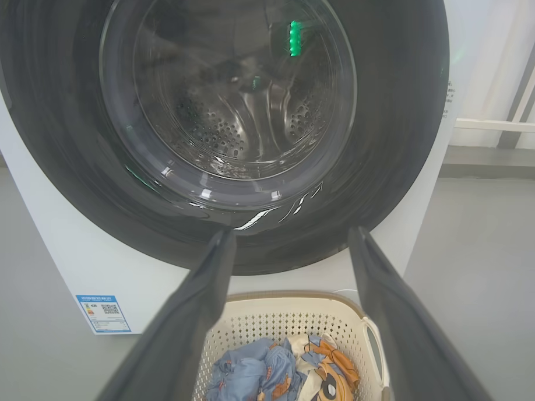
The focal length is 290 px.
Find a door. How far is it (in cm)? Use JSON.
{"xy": [394, 127], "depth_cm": 33.8}
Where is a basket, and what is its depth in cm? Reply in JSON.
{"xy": [277, 304], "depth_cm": 51.8}
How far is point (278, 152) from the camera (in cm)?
42.6
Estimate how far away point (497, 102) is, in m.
1.366
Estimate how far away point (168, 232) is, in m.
0.398
